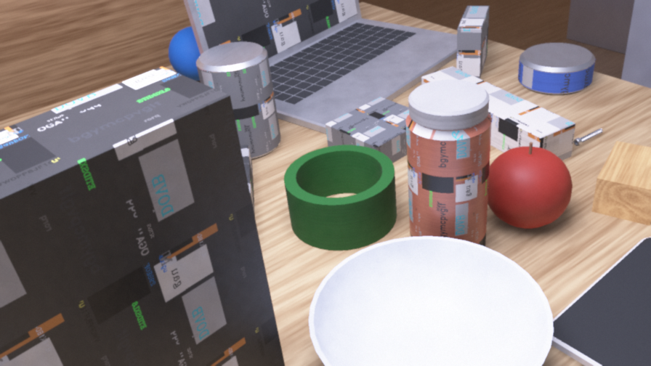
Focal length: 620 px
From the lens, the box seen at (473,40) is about 751 mm away.
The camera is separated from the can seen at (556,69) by 707 mm.
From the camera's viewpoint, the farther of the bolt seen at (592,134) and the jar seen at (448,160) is the bolt.
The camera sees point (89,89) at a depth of 1074 mm.
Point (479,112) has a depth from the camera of 427 mm.
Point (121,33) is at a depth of 1068 mm.
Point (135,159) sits 265 mm from the camera.
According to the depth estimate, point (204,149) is 288 mm from the camera.
